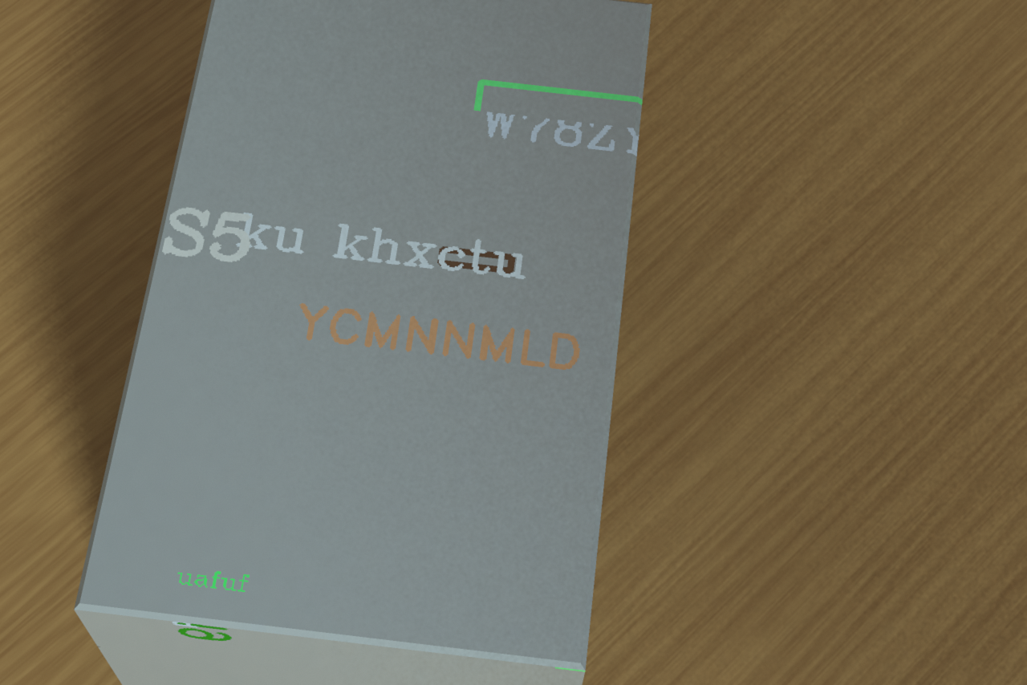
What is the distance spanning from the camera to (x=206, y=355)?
0.282 m

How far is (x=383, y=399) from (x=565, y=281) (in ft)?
0.114

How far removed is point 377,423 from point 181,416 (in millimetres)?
30

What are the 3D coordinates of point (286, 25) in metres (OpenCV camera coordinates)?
(-0.038, -0.053, 0.309)

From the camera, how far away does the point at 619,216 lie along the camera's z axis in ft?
0.967

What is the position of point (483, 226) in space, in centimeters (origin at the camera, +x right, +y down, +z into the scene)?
(-0.5, -1.8, 29.3)

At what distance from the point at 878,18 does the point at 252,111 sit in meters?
0.153

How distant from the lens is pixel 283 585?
26.7 centimetres

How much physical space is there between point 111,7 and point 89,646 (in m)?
0.138

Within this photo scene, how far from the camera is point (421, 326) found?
0.285m

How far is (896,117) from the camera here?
380 mm

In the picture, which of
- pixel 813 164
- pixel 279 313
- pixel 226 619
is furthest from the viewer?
pixel 813 164

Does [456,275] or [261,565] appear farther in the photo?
[456,275]

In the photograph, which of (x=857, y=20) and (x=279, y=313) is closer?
(x=279, y=313)

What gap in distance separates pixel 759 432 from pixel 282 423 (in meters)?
0.109

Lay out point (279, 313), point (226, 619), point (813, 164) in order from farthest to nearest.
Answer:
1. point (813, 164)
2. point (279, 313)
3. point (226, 619)

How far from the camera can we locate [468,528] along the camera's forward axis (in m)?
0.271

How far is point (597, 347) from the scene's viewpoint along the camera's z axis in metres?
0.285

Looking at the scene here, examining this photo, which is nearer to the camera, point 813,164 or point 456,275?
point 456,275

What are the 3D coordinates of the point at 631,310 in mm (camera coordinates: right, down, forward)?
(23, -6, 360)

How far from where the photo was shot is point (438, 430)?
0.278 meters

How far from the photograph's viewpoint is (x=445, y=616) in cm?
26.6
